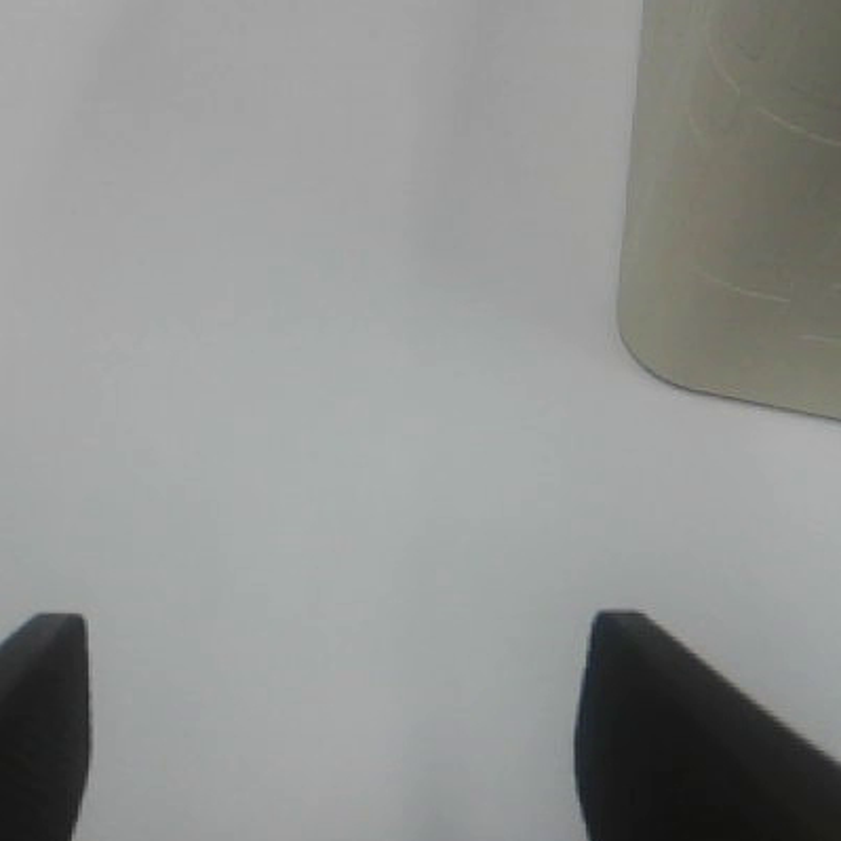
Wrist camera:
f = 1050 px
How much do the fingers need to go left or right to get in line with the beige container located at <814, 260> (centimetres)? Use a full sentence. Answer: With respect to the gripper tips, the lateral displacement of the beige container located at <814, 260> is 14.5 centimetres right.
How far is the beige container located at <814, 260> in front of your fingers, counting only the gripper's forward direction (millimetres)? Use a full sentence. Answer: The approach depth from the fingertips to the beige container located at <814, 260> is about 204 millimetres.
